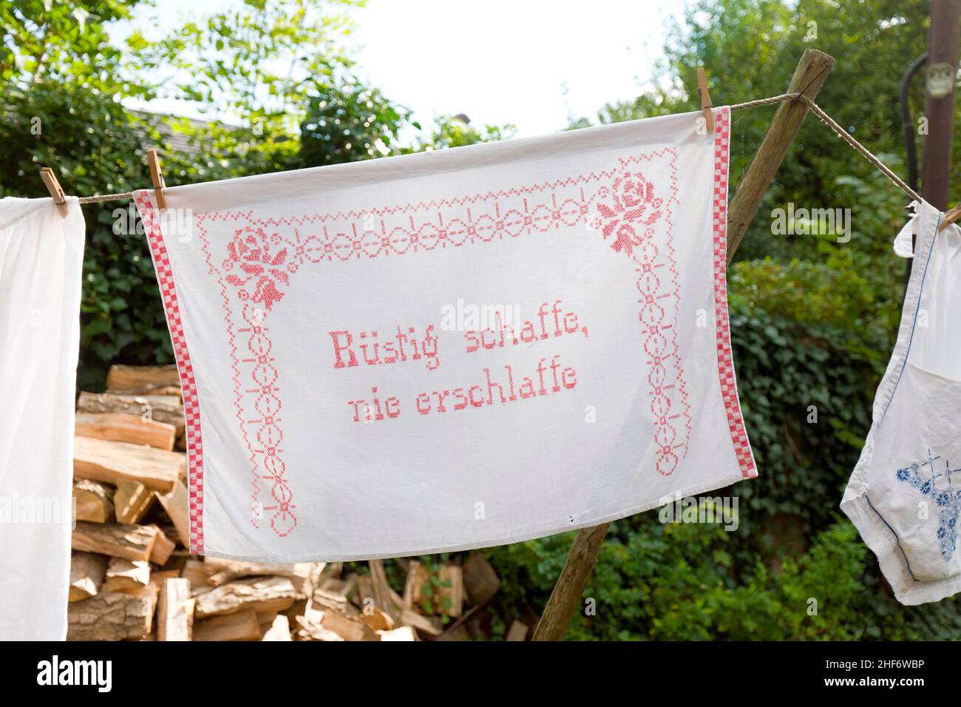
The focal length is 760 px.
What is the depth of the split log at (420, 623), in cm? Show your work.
Endpoints: (401, 615), (441, 633)
Physical span ~ 24.5 cm
Span in the image = sqrt((441 - 401)**2 + (633 - 615)**2) = 44 px
Depth = focal length * physical span / span in the image = 760 * 24.5 / 44 = 423.2 cm
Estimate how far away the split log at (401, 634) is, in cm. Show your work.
Endpoints: (379, 633), (416, 633)
Physical span ~ 19.3 cm
Span in the image = 416 - 379 = 37 px
Depth = focal length * physical span / span in the image = 760 * 19.3 / 37 = 396.4 cm
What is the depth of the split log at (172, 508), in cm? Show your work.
Endpoints: (159, 493), (189, 548)
Physical span ~ 27.0 cm
Span in the image = sqrt((189 - 159)**2 + (548 - 493)**2) = 63 px
Depth = focal length * physical span / span in the image = 760 * 27.0 / 63 = 325.7 cm
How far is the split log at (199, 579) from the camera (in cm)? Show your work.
Endpoints: (187, 560), (207, 590)
Physical span ~ 15.7 cm
Span in the image = sqrt((207 - 187)**2 + (590 - 560)**2) = 36 px
Depth = focal length * physical span / span in the image = 760 * 15.7 / 36 = 331.4 cm
